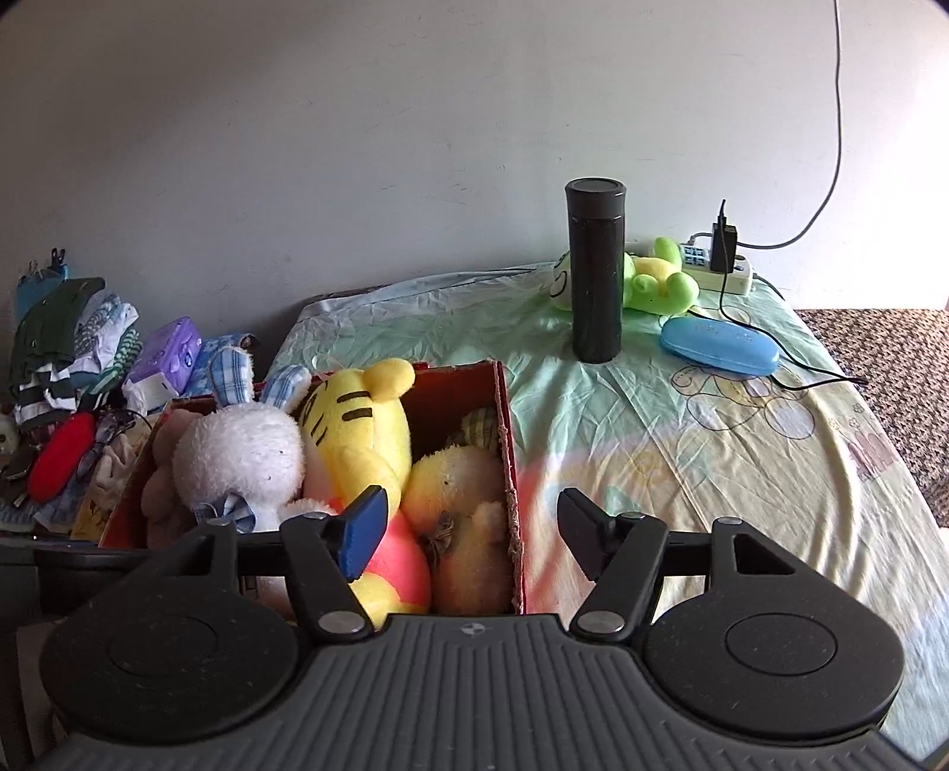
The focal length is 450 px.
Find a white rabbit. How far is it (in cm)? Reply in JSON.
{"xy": [236, 457], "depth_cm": 19.5}
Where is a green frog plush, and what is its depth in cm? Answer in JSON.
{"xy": [653, 285], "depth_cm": 50.1}
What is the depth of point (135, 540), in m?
0.242
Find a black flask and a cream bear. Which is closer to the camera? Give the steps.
Black flask: at (595, 273), depth ~ 42.7 cm
Cream bear: at (456, 493), depth ~ 24.5 cm
Compare the depths: 24.5 < 42.7
Answer: cream bear
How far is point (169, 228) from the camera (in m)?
0.613
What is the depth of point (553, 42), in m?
0.465
